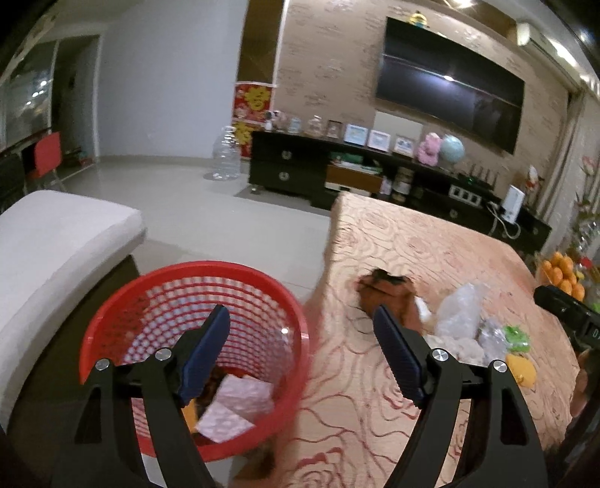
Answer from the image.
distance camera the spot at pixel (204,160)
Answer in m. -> 1.945
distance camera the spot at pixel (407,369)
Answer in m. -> 0.072
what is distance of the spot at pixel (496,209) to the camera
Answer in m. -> 1.134
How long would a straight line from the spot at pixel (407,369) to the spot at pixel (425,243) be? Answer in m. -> 0.483
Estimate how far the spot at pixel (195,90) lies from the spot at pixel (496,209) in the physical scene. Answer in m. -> 2.616
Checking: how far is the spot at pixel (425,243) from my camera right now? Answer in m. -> 0.481
